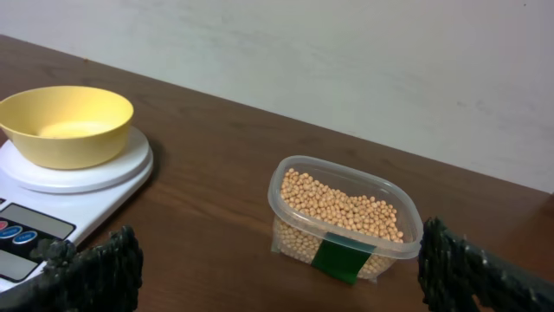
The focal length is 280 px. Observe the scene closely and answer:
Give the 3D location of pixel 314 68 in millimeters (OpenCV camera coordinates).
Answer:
(79, -168, 553)

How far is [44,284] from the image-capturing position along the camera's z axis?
64 millimetres

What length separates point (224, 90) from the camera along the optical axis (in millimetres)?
607

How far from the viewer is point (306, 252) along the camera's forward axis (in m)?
0.28

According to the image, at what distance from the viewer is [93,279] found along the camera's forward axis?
2.92 inches

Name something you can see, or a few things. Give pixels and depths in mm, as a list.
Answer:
- beans (342,208): 302 mm
- bowl (65,122): 332 mm
- green label (338,259): 276 mm

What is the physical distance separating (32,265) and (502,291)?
0.29 m

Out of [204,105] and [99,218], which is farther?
[204,105]

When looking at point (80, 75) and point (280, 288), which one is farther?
point (80, 75)

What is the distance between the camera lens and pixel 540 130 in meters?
0.54

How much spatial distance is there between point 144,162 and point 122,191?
46 mm

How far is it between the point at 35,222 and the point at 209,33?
0.44 m

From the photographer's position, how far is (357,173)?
33.9 centimetres

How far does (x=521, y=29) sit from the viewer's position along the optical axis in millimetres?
469

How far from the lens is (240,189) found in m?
0.38

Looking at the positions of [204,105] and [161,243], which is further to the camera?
[204,105]

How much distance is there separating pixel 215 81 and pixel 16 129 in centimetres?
37.0

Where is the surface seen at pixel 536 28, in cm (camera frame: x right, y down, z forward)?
(43.6, -21.0, 46.5)
